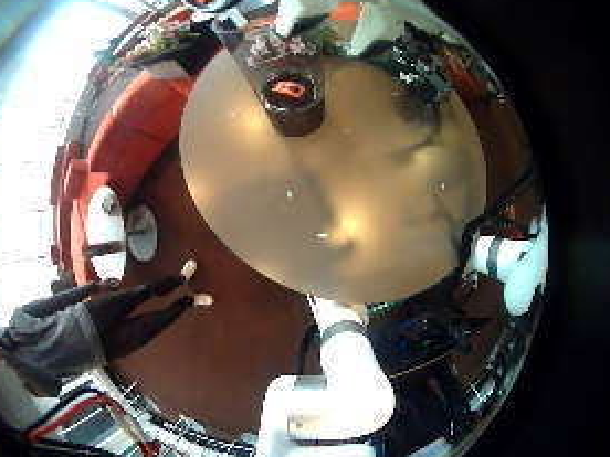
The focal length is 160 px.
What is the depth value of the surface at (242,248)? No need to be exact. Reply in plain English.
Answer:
The distance from the camera to the surface at (242,248) is 35 cm.
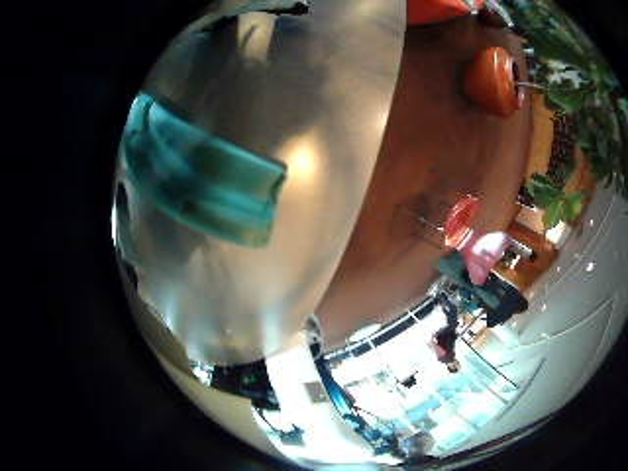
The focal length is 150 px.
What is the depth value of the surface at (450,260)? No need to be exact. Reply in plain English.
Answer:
The distance from the camera to the surface at (450,260) is 201 cm.
